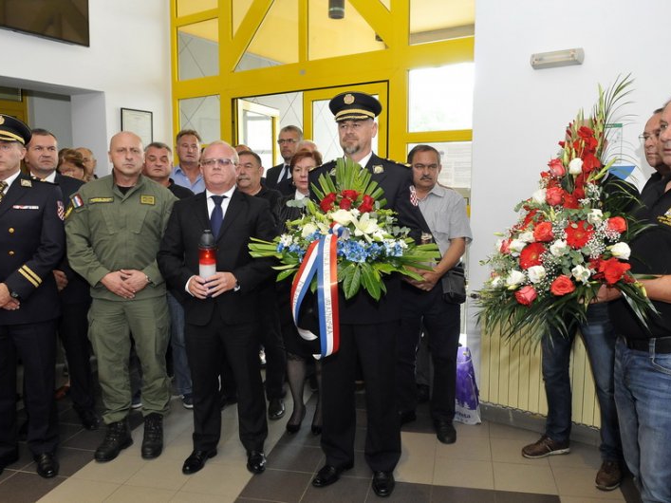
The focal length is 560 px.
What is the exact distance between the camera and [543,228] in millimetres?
2082

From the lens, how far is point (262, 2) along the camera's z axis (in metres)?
6.84

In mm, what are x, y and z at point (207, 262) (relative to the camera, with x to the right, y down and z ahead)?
(-637, 54, 2785)

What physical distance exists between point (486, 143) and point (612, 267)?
5.89 ft

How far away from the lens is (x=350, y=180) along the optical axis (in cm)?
255

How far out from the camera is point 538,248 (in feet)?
6.93

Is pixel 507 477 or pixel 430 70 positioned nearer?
pixel 507 477

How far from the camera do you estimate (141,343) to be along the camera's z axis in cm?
325

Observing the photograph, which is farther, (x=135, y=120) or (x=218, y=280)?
(x=135, y=120)

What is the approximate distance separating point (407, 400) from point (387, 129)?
3183mm

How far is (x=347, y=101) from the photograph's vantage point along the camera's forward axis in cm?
284

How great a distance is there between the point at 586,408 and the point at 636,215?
163 centimetres

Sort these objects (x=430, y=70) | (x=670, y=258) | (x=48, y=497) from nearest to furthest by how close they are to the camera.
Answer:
(x=670, y=258) < (x=48, y=497) < (x=430, y=70)

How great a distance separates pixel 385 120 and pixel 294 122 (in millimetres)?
1299

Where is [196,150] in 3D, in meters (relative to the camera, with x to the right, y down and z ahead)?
(-1.19, -0.87, 4.80)

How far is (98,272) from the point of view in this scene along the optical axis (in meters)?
3.08

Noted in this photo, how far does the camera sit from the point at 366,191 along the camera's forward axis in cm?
258

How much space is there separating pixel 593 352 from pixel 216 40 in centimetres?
618

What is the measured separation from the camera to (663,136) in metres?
1.90

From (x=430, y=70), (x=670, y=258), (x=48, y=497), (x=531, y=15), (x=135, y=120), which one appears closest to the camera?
(x=670, y=258)

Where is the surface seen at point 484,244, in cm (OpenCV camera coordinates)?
(96, -5, 361)

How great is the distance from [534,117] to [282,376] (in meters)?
2.38

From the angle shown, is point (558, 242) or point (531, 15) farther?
point (531, 15)
